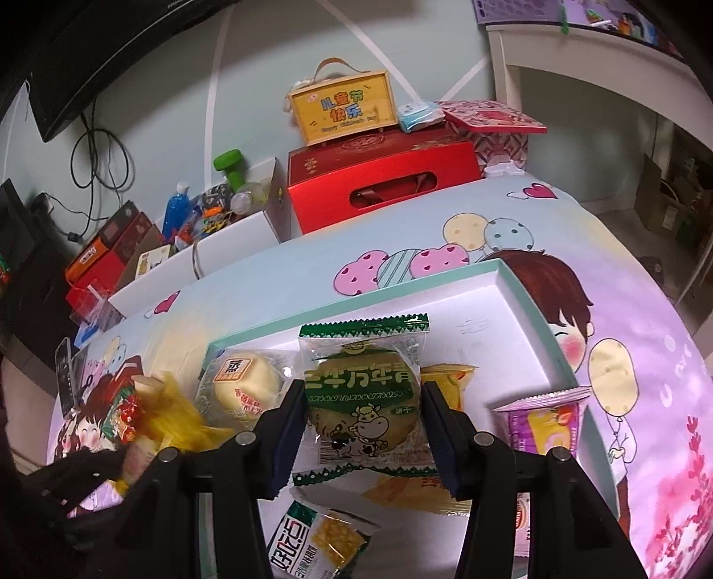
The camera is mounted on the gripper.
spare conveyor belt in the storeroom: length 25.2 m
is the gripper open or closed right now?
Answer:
It's partly open, with its jaws on either side of a green and clear snack packet.
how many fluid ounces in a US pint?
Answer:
There are 16 US fluid ounces in a US pint.
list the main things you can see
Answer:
There are wrapped snacks in a white tray with a green rim, a cartoon-print tablecloth, a yellow box with a handle, red boxes, a white bin of odds and ends, some cables and black gripper jaws.
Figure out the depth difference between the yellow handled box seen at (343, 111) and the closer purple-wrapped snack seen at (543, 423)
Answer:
roughly 32 centimetres
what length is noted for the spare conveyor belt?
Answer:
25.2 m
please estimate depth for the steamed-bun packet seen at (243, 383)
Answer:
roughly 18 centimetres
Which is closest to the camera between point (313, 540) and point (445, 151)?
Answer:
point (313, 540)
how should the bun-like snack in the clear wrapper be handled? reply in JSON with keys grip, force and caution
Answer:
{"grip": "pinch gently from both sides", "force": "low", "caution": "looks soft, so avoid squashing it or tearing the wrapper"}
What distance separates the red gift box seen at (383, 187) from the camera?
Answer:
roughly 41 centimetres
